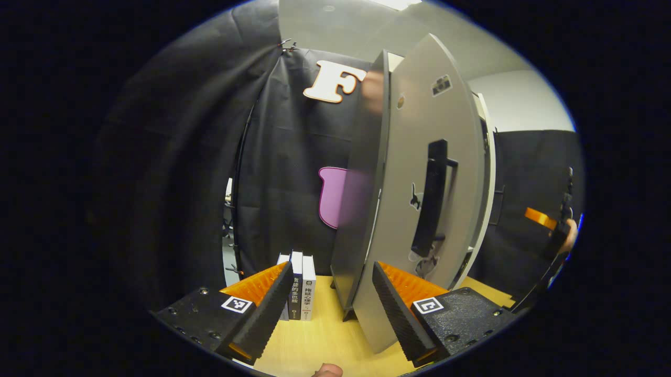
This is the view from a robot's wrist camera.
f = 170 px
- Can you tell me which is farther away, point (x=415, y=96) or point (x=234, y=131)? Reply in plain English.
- Probably point (x=234, y=131).
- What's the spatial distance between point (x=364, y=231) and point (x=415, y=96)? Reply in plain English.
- They're about 35.9 cm apart.
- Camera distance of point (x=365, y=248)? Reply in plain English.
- That's 37.1 cm.
